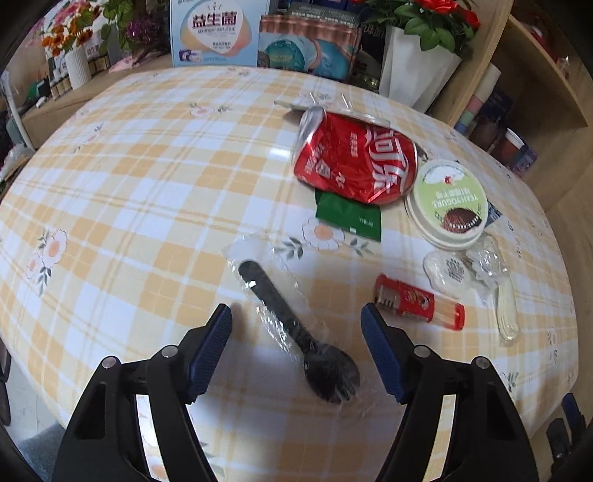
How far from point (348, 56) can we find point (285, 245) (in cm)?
41.3

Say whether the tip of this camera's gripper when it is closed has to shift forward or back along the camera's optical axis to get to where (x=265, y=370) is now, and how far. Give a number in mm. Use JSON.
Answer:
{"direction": "back", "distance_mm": 18}

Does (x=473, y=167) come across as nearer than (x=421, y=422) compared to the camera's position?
No

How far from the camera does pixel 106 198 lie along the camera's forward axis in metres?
0.149

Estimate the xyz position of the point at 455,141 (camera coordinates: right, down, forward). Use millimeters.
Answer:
(313, -205, 328)

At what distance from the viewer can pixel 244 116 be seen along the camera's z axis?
9.13 inches

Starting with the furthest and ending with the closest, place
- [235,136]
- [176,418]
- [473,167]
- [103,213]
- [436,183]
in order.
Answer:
1. [473,167]
2. [235,136]
3. [436,183]
4. [103,213]
5. [176,418]

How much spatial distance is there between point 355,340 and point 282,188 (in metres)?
0.126

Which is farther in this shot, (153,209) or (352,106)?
(352,106)

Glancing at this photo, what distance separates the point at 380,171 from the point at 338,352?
0.131m

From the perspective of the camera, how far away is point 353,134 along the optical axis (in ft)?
0.607

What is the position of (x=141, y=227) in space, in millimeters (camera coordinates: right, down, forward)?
(-115, -14, 142)

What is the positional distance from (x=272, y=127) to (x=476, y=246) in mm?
243

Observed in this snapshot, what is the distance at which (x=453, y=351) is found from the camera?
130mm

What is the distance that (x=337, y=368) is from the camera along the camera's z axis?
0.116m

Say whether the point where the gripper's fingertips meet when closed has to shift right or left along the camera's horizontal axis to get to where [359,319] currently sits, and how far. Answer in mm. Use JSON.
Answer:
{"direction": "right", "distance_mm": 41}

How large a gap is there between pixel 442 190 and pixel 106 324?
27.9 cm

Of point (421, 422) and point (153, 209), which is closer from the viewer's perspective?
point (421, 422)

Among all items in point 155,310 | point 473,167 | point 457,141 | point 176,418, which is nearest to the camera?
point 176,418

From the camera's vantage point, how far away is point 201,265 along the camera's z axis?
0.449ft

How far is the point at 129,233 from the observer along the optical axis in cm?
13.8

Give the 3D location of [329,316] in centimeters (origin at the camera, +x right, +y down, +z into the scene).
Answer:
(2.1, 4.3, 13.3)

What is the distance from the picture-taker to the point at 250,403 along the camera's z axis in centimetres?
10.1

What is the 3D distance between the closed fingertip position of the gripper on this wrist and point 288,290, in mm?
11

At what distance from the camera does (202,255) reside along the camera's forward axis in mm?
140

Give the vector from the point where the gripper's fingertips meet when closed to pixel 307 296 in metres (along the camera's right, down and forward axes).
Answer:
(0.008, -0.004, 0.007)

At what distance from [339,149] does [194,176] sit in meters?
0.121
